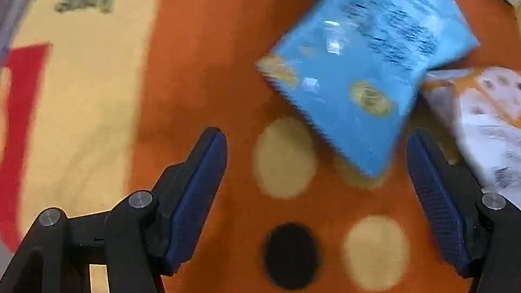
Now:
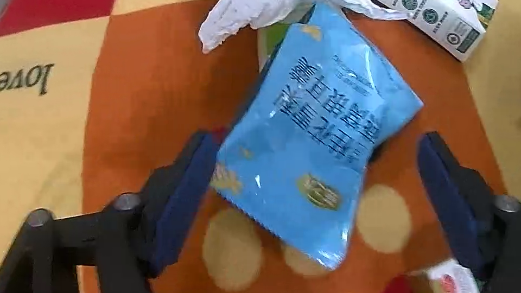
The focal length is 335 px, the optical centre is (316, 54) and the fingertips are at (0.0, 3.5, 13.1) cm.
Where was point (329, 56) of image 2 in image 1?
out of view
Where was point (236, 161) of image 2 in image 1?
[295, 58]
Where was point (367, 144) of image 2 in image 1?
[424, 58]
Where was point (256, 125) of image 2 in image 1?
[319, 27]
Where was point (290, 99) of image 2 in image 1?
[353, 7]
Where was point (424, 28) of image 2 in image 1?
out of view
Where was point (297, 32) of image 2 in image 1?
out of view
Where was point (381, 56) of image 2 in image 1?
out of view
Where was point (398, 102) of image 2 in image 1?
[454, 29]
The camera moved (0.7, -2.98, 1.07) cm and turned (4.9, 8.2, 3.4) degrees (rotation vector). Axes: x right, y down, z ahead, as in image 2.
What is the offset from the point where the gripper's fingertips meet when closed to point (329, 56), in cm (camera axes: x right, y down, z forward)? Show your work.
In image 1: out of view, so can't triangulate
Depth by eye ≈ 16.6 cm
Right of the camera = (x − centre x) × depth / focal length = (329 − 316) × 16.6 / 335 = 0.6 cm
Down from the camera = (y − centre y) × depth / focal length = (56 − 54) × 16.6 / 335 = 0.1 cm
From the fingertips = (right, down, depth) − fingertips = (0.6, 0.1, 16.6) − (0.0, 3.5, 13.1) = (0.6, -3.4, 3.5) cm
Between the fingers? no
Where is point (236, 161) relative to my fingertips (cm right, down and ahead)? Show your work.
In image 1: (295, 58)
Lens distortion: too large to triangulate
Depth by eye ≈ 14.0 cm
Right of the camera ≈ -3.6 cm
Down from the camera ≈ 4.7 cm
From the fingertips = (right, down, depth) − fingertips = (-3.6, 4.7, 14.0) − (0.0, 3.5, 13.1) = (-3.6, 1.2, 0.9) cm
Between the fingers? maybe
